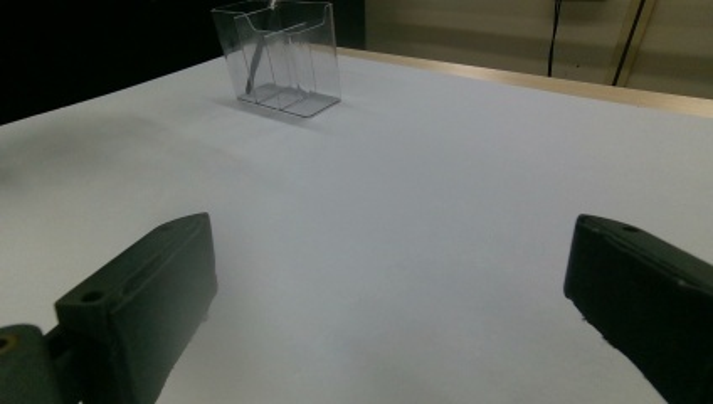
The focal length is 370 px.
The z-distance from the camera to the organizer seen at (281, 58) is 356 millimetres.
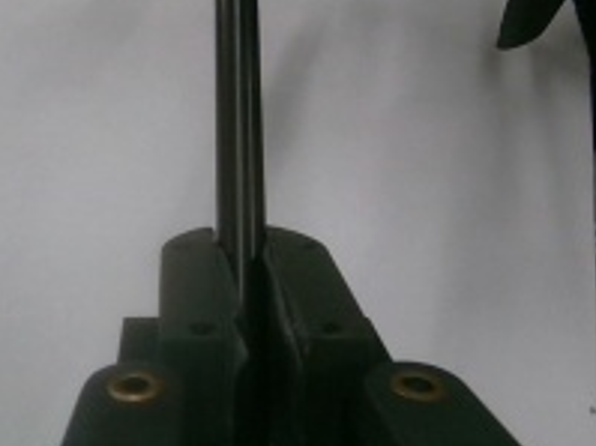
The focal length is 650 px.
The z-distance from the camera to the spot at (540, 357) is 234 millimetres.
